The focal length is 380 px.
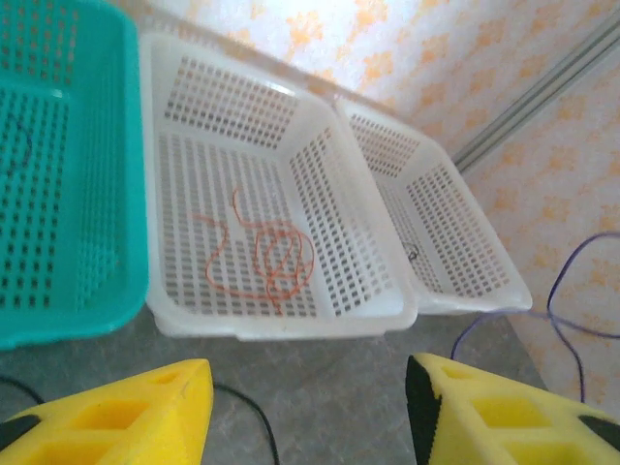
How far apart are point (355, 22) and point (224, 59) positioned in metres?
0.200

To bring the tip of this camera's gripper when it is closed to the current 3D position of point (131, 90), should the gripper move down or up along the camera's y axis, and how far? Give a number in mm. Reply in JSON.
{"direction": "up", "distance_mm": 156}

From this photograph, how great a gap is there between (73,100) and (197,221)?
188 millimetres

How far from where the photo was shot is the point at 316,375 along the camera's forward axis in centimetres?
39.3

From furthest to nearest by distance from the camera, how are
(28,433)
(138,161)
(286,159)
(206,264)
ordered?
(286,159) > (206,264) > (138,161) > (28,433)

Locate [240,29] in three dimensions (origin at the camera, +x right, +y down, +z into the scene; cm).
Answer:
(-8.3, -26.3, 48.9)

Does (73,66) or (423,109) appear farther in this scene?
(423,109)

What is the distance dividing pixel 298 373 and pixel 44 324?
250 millimetres

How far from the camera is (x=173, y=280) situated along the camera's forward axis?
36.0 centimetres

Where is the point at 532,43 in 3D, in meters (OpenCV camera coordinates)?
(0.388, -0.325, 0.644)

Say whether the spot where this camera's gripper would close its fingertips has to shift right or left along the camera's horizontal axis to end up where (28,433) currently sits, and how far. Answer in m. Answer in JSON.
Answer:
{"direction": "left", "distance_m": 0.045}

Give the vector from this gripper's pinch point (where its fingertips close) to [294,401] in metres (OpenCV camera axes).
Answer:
(-0.011, 0.126, 0.270)

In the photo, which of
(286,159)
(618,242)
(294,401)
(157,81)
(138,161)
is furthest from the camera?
(618,242)

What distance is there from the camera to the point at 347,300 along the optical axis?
0.428 meters

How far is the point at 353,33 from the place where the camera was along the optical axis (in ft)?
1.768

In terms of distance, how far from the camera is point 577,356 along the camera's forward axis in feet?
2.130

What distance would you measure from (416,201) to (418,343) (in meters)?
0.288

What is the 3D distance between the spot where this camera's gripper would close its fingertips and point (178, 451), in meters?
0.034

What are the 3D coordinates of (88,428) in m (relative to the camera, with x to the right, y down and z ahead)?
(-0.039, 0.035, 0.068)

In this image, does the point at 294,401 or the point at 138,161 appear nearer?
the point at 138,161

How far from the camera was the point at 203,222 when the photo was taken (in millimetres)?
421

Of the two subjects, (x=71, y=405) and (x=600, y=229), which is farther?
(x=600, y=229)

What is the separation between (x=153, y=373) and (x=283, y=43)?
528 mm

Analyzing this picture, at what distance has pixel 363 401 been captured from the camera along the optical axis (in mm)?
407

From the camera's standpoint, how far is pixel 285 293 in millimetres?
426

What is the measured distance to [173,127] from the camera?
18.75 inches

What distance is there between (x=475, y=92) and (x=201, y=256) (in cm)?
59.7
